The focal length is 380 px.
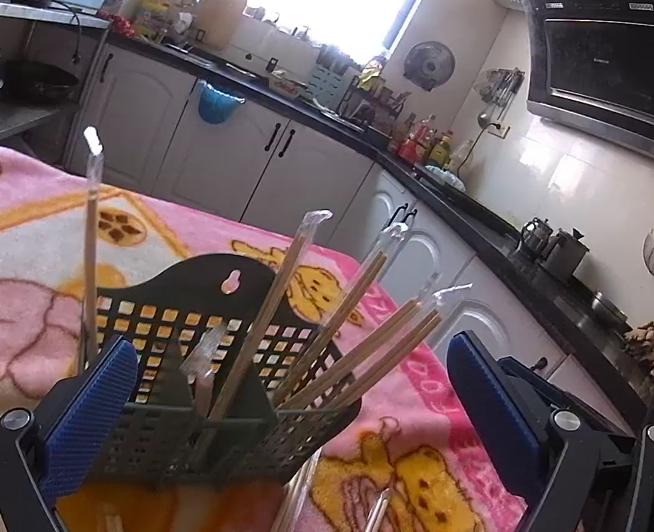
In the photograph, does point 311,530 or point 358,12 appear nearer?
point 311,530

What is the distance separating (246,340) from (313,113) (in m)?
1.497

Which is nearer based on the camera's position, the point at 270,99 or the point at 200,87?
the point at 200,87

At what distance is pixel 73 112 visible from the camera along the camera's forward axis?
114.9 centimetres

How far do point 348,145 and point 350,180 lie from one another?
0.513 ft

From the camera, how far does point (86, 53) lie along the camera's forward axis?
3.578 ft

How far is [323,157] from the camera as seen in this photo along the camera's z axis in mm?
1551

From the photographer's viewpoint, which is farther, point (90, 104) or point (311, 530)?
point (90, 104)

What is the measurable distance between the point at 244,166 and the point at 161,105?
42.5 cm

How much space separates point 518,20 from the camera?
68.35 inches

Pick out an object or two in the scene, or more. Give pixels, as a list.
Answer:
- dark grey mesh utensil basket [194,320]

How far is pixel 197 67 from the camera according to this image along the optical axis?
1.263m

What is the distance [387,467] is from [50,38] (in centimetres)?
175.7

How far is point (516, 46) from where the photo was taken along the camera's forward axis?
1.739 m

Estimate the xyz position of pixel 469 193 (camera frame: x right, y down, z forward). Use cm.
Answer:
(73.0, -35.3, 182.8)

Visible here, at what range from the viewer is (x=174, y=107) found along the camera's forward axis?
1319 millimetres

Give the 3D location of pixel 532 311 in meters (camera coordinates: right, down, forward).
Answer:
(0.421, 0.097, 0.701)

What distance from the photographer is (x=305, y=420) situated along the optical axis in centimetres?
22.9
